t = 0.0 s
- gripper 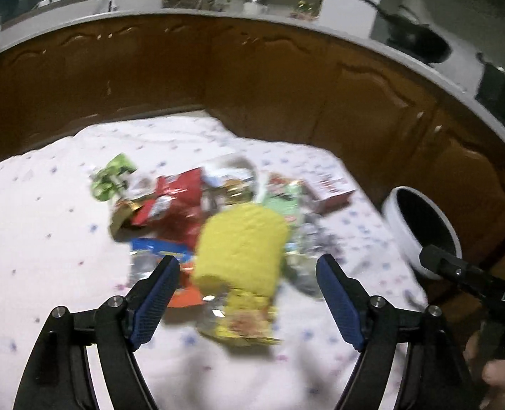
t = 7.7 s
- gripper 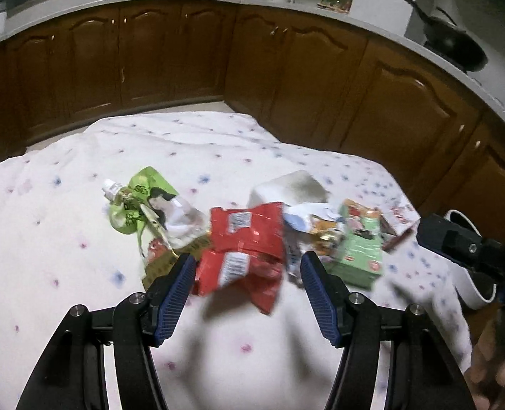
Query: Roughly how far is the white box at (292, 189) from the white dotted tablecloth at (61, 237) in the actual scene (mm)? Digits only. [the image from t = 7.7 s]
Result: 249
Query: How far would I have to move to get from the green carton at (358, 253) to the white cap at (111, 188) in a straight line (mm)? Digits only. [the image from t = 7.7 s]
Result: 252
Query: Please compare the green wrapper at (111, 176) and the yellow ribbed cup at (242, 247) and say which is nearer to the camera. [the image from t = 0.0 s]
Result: yellow ribbed cup
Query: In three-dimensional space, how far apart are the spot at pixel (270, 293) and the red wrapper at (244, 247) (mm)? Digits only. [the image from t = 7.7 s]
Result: 45
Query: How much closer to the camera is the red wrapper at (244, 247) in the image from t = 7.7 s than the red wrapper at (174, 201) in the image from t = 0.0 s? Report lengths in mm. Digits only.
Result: 58
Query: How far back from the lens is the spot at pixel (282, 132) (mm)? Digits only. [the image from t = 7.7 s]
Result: 1087
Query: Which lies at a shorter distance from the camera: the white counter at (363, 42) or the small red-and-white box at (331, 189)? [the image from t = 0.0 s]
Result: small red-and-white box
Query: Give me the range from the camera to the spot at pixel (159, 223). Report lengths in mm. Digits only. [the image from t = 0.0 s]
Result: 201
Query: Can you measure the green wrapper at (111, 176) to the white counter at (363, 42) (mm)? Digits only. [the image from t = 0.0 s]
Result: 789
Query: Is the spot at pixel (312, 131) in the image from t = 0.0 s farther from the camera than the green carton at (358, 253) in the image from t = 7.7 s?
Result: yep
